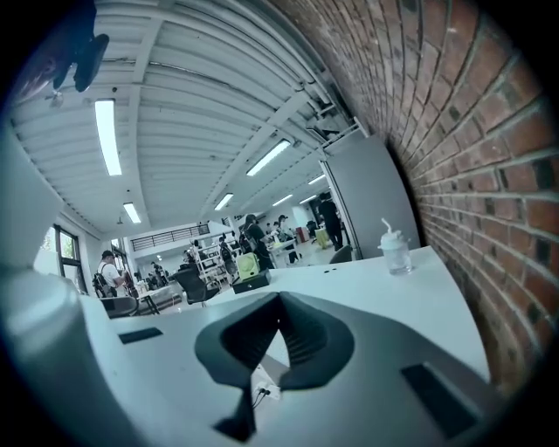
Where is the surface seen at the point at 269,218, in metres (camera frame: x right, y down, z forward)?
(-0.454, -0.275, 5.132)

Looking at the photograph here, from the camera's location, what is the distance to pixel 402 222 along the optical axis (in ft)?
2.60

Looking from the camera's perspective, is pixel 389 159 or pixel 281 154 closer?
pixel 389 159

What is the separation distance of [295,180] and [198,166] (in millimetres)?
3044

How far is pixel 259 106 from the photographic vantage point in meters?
1.61

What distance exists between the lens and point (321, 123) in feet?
6.30

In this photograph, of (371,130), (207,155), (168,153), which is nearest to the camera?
(371,130)

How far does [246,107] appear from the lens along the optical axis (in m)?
1.55

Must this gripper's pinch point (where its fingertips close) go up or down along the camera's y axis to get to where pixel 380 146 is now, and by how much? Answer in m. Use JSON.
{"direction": "up", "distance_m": 0.661}

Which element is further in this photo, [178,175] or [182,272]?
[178,175]

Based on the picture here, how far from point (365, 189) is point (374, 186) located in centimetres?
7.3

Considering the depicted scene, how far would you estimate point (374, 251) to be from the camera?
96.3 centimetres

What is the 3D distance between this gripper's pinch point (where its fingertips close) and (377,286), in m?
0.47

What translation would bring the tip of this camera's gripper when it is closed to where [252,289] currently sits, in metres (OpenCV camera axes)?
(-0.173, 0.353, 0.680)

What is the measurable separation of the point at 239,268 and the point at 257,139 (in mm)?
2314

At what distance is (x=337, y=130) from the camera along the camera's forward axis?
2179 mm

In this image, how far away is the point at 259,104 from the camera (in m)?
1.56

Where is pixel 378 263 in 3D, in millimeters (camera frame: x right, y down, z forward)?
(459, 177, 529)

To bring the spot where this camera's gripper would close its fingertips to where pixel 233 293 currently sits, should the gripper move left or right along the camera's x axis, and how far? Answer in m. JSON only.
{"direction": "left", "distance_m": 0.316}

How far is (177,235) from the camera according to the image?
169.49 inches

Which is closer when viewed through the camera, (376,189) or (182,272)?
(376,189)

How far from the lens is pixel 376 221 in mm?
915

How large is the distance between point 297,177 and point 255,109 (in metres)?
2.92

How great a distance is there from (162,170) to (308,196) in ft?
13.57

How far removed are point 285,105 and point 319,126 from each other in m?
0.72

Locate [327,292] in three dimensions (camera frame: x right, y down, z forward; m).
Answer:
(0.190, 0.273, 0.488)

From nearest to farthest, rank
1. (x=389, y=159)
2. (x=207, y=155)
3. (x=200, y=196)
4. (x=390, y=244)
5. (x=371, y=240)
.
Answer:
1. (x=390, y=244)
2. (x=389, y=159)
3. (x=371, y=240)
4. (x=207, y=155)
5. (x=200, y=196)
